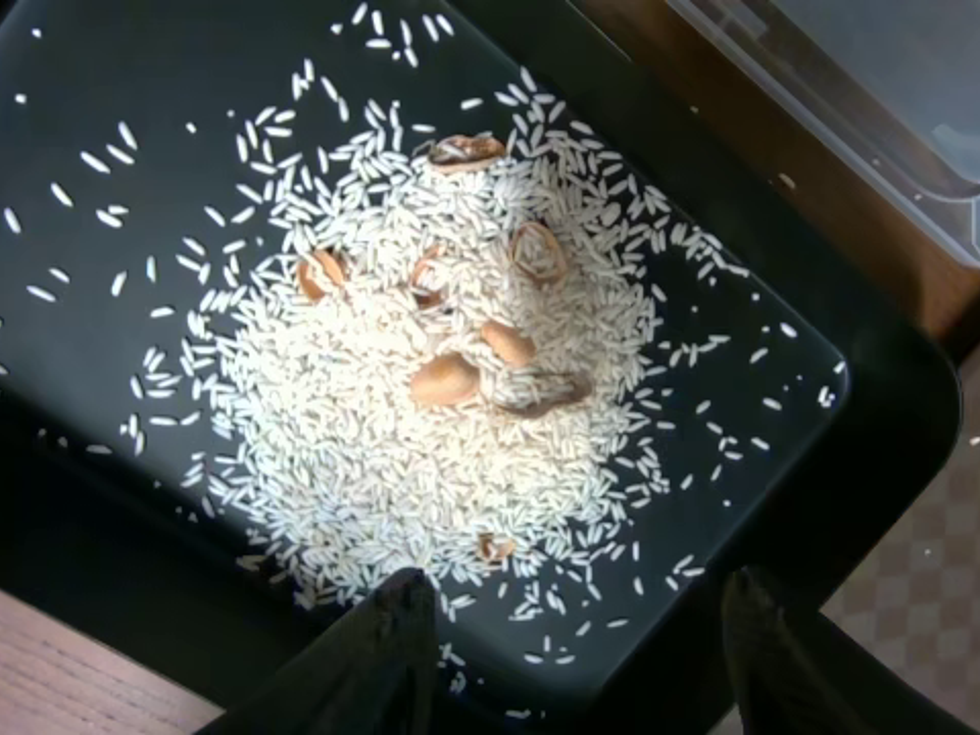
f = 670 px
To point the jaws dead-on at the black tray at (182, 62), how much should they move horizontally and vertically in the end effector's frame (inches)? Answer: 4 in to the left and 3 in up.
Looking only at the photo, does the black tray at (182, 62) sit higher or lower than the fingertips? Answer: Higher.
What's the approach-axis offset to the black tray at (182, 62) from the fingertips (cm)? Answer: About 12 cm.
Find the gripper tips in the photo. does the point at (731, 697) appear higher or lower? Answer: Lower.
